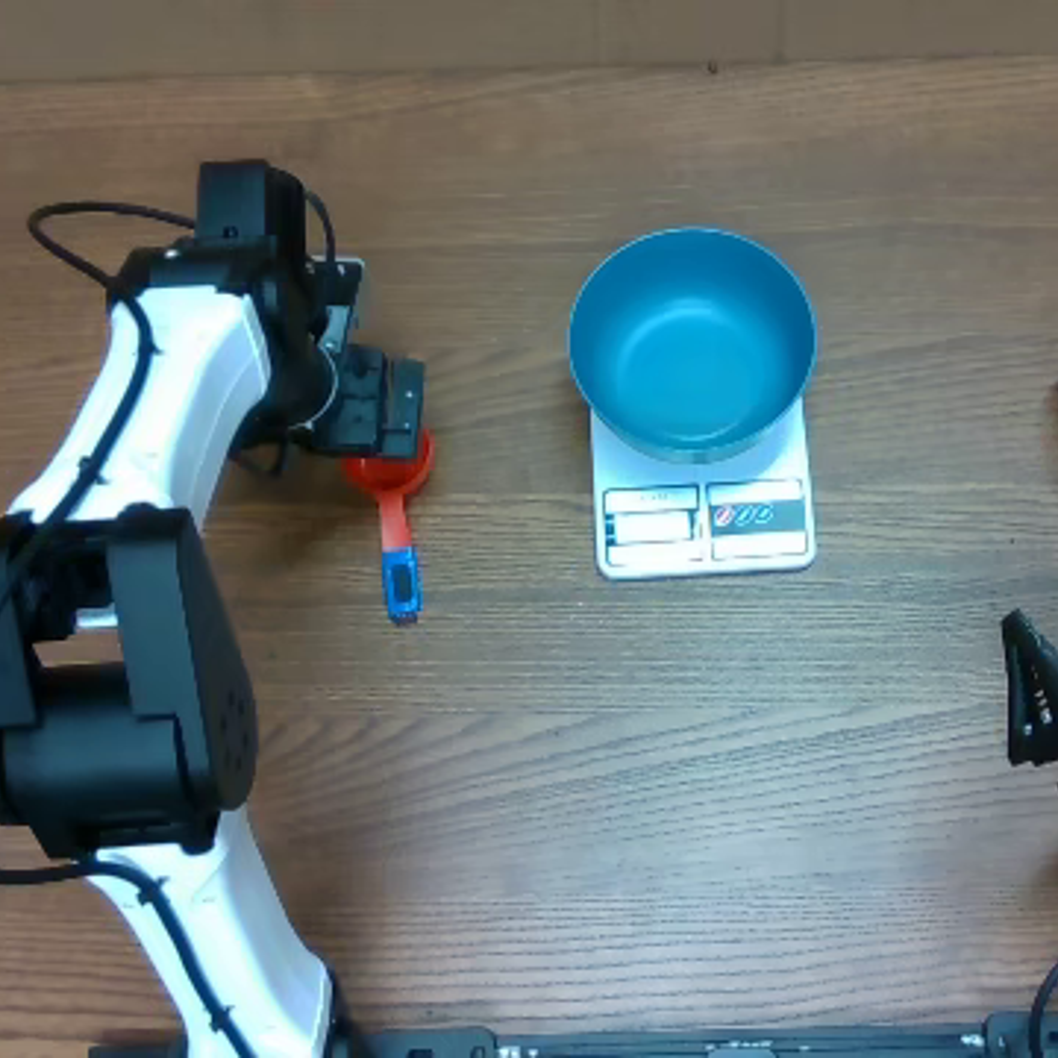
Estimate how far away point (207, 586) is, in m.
0.514
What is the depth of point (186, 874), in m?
0.549
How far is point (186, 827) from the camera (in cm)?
52.1
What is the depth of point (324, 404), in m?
0.809
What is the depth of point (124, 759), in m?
0.502
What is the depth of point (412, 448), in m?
0.849
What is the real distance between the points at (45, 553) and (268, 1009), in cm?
25.4
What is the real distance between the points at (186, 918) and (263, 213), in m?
0.373
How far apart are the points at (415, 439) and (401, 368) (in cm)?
5.1
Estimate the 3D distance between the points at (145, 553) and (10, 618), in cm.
5.6
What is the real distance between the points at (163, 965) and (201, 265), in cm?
32.8
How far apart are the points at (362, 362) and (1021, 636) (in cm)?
43.0
